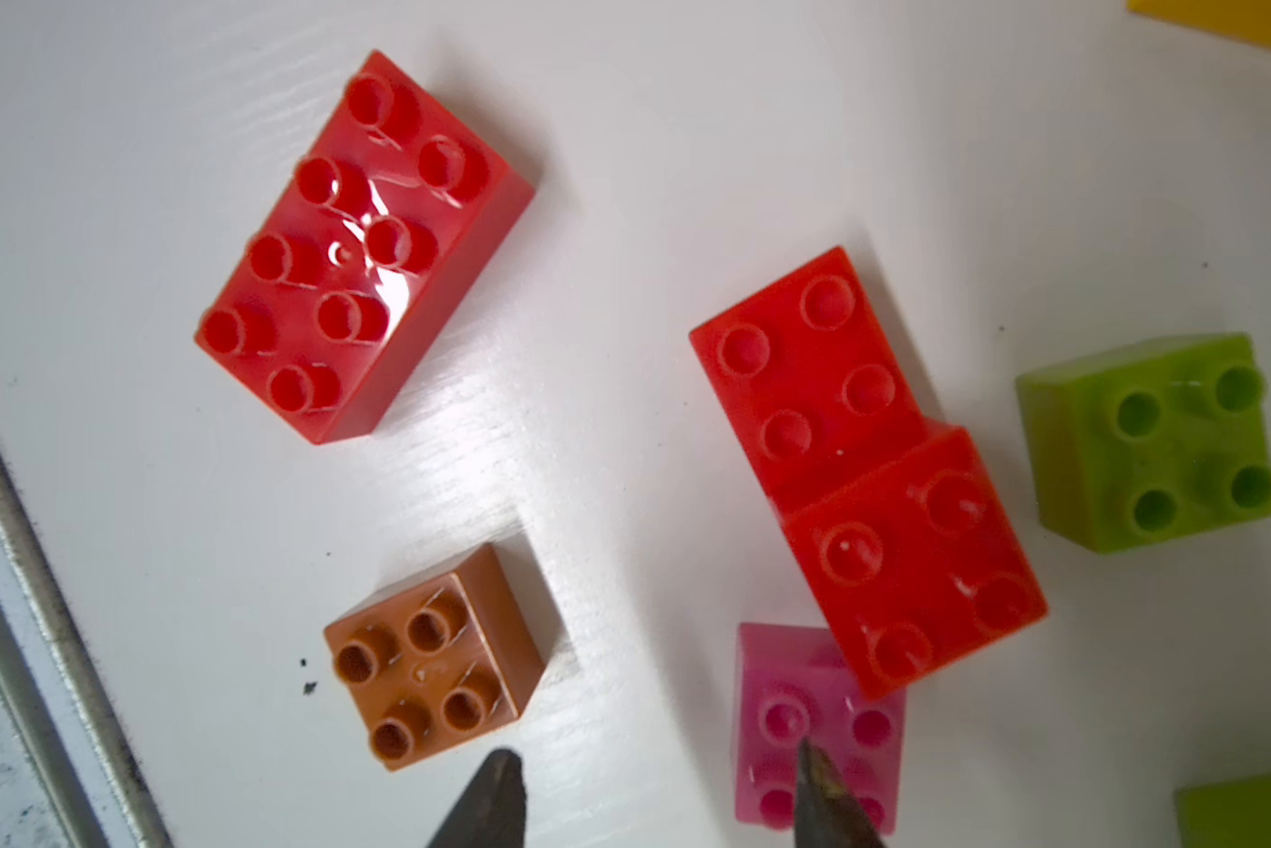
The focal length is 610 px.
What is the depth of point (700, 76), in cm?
12.4
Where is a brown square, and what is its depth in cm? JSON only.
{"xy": [435, 656], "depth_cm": 12.3}
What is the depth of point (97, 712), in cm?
14.8
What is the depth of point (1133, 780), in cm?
13.7
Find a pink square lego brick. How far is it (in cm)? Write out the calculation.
Position in the image: (799, 698)
Endpoints: (735, 725), (902, 734)
Span in the image = √((902 - 735)² + (734 - 725)²) = 167 px
Physical span ≈ 3.1 cm
Depth = focal length · physical span / span in the image = 610 · 3.1 / 167 = 11.3 cm
